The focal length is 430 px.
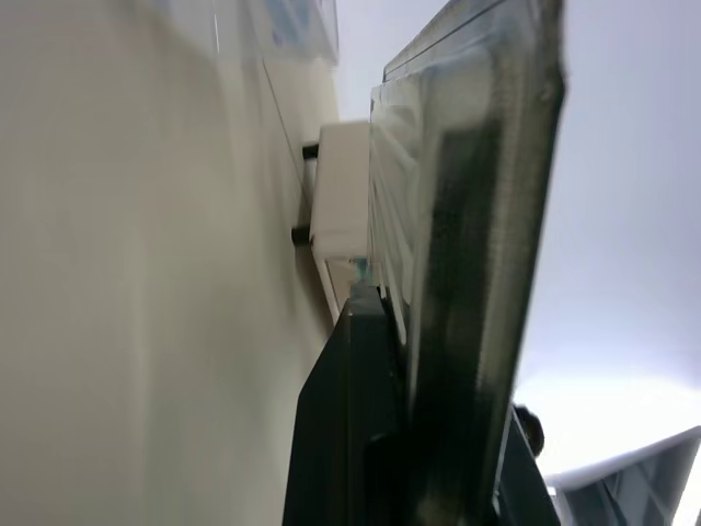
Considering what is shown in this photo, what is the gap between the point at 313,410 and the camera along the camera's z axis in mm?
61

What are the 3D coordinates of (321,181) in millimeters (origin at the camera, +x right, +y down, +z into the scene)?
(-21, -62, 322)

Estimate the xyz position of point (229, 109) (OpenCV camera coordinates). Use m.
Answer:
(-0.056, -0.072, 0.200)

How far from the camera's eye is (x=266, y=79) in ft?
0.87

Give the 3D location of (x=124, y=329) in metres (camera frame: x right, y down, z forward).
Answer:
(-0.066, 0.019, 0.126)

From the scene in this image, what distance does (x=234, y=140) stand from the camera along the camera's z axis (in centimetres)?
20.9

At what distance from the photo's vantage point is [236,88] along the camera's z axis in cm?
20.7

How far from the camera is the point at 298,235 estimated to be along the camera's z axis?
30.2 cm

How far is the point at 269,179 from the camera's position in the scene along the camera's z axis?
26.3cm

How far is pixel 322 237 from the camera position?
29.5 centimetres

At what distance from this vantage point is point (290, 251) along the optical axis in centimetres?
30.2

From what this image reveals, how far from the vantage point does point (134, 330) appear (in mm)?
128
